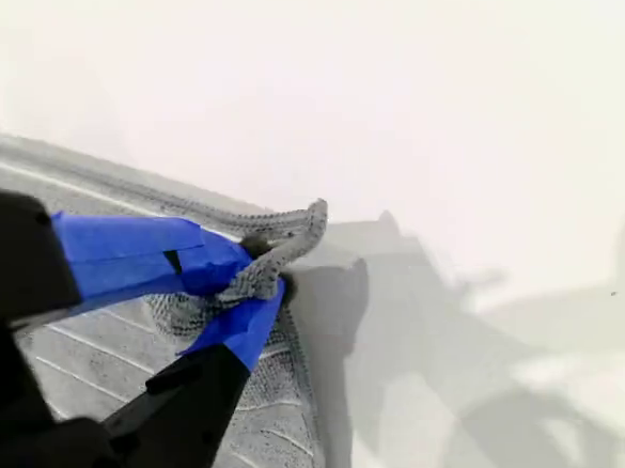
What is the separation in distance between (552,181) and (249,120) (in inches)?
4.32

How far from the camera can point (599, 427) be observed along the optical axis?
0.153 meters

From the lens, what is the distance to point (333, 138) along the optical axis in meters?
0.175

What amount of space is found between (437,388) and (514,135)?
3.63 inches

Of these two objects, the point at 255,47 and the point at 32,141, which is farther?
the point at 32,141

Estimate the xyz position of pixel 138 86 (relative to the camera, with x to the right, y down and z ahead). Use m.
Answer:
(-0.075, -0.064, 0.208)

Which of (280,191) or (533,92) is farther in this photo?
(280,191)

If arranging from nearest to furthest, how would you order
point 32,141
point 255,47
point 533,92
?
point 533,92 < point 255,47 < point 32,141

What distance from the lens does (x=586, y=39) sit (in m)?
0.130

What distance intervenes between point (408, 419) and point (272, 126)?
12.3 centimetres

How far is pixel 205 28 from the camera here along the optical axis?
188 mm

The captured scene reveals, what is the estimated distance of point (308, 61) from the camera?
0.171 metres

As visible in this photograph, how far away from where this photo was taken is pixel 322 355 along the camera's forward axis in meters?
0.196

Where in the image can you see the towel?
(127,372)

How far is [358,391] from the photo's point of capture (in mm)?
193

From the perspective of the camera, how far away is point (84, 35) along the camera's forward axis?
21.9 cm

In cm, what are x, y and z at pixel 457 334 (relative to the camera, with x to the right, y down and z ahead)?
(5.0, 3.5, 16.7)

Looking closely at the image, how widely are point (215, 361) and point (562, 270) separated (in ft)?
0.360
